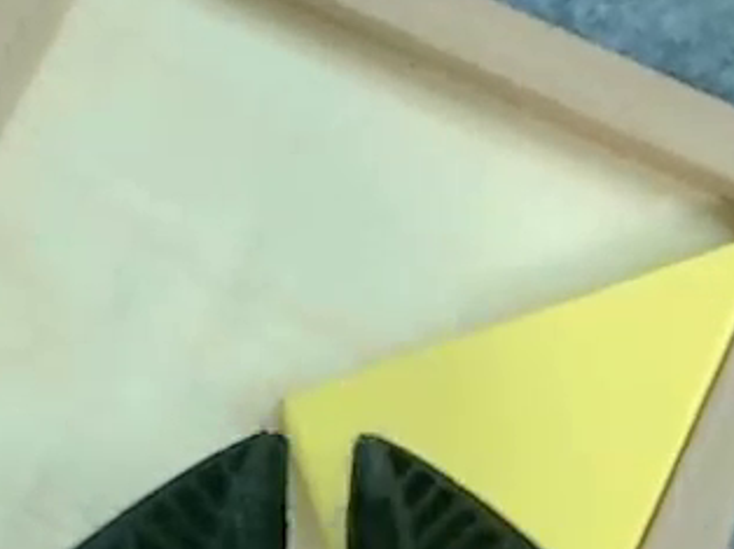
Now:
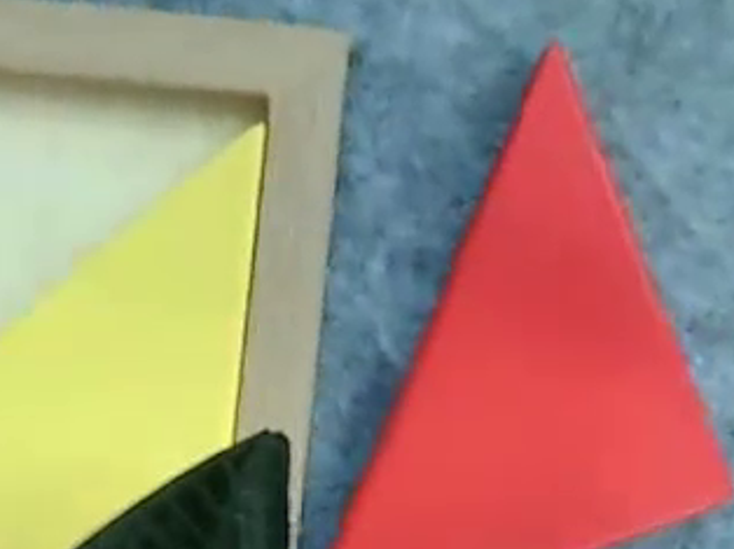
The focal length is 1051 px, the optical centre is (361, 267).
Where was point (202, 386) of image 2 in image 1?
[626, 480]
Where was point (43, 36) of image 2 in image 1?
[578, 77]
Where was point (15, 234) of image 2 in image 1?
[460, 259]
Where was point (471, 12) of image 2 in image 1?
out of view
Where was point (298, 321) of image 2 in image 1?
out of view
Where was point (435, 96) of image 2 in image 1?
out of view
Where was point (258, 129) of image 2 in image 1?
out of view
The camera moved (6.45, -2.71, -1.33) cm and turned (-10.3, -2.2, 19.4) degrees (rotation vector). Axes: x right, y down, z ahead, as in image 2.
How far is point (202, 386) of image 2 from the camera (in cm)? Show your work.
Same point in image 1: (626, 480)
Lens distortion: small
With the camera's turn undone = (626, 480) rotated by (10.3, 2.2, -19.4) degrees = (689, 187)
Disparity in x = 689 − 202 = 487 px
Pixels from centre = 689 − 361 = 328 px
Depth = (focal length × move right − pixels from centre × move ahead) / disparity = (1051 × 6.45 − 328 × (-1.33)) / 487 = (6778.95 − (-436.24)) / 487 = 7215.19 / 487 = 14.8 cm
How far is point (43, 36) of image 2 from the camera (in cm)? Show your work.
Same point in image 1: (578, 77)
Lens distortion: small
With the camera's turn undone = (578, 77) rotated by (10.3, 2.2, -19.4) degrees = (520, -200)
Disparity in x = 520 − 43 = 477 px
Pixels from centre = 520 − 361 = 159 px
Depth = (focal length × move right − pixels from centre × move ahead) / disparity = (1051 × 6.45 − 159 × (-1.33)) / 477 = (6778.95 − (-211.47)) / 477 = 6990.42 / 477 = 14.7 cm
